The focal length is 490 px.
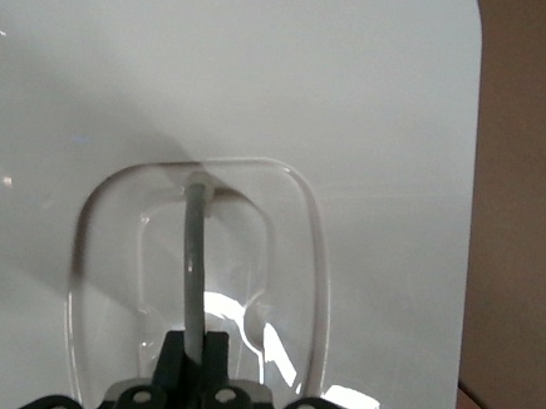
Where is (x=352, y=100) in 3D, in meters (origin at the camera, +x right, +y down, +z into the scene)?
(0.028, -0.038, 0.180)

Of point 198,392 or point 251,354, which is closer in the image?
point 198,392

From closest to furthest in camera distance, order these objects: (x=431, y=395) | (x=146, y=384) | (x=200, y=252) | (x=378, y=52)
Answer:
(x=146, y=384), (x=200, y=252), (x=378, y=52), (x=431, y=395)

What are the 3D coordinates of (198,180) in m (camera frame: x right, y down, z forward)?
(-0.027, -0.009, 0.176)

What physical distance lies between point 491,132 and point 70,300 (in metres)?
0.42

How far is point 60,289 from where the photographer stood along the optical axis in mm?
170

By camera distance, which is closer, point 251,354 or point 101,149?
point 101,149

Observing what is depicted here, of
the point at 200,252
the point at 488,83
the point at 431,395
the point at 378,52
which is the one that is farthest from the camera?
the point at 488,83

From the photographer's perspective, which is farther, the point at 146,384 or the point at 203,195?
the point at 203,195

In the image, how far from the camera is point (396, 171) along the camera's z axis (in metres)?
0.19

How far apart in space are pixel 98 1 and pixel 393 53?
0.10 meters

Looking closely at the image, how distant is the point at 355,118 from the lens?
0.18m

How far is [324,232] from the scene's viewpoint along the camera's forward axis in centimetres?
19.0

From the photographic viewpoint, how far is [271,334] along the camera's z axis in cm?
19.5

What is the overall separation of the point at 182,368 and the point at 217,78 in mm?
96

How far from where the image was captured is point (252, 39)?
167mm

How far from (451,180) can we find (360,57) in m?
0.06

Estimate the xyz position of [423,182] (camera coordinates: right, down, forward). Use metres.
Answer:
(0.057, -0.009, 0.192)

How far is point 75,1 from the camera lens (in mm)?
150

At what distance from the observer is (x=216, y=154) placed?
0.17 m

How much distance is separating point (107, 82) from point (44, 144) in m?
0.03

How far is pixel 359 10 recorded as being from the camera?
173 millimetres

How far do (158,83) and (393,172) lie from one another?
9.3 cm
